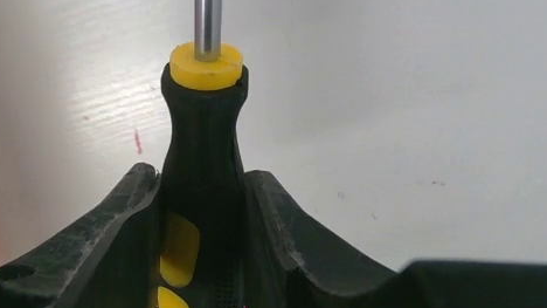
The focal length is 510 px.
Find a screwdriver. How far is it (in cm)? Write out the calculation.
Pixel: (203, 76)
Endpoints: (161, 89), (247, 90)
Size in pixels = sqrt((247 - 161)^2 + (90 - 89)^2) = 86 px
True size ≈ 1.9 cm
Distance = focal length * true size / size in pixels = 510 * 1.9 / 86 = 11.3 cm
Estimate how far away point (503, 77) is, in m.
0.31
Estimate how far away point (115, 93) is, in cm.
29.1
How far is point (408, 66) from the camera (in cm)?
29.7
